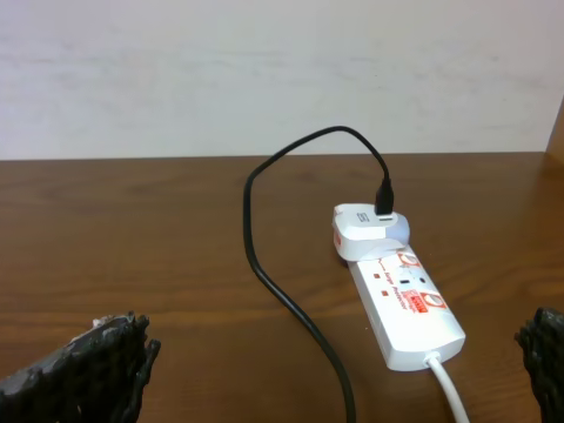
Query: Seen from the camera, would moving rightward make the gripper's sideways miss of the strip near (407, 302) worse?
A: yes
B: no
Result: B: no
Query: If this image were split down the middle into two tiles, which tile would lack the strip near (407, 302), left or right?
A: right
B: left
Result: B: left
